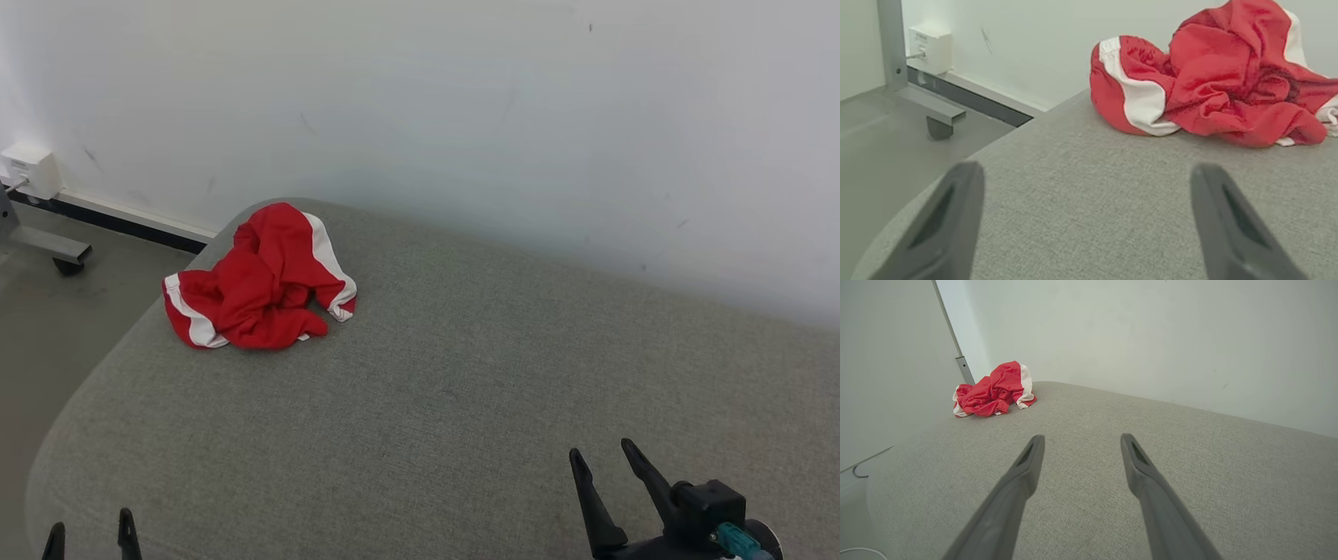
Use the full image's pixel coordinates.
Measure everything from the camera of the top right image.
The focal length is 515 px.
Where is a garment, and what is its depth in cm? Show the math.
Pixel: (1222, 74)
Endpoints: (1090, 71), (1314, 71)
Size in pixels = 1314 − 1090 = 224 px
Real size ≈ 18.6 cm
Depth = focal length × real size / size in pixels = 515 × 18.6 / 224 = 42.8 cm
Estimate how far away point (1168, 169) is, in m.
0.364
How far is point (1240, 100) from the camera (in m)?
0.424
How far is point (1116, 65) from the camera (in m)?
0.422
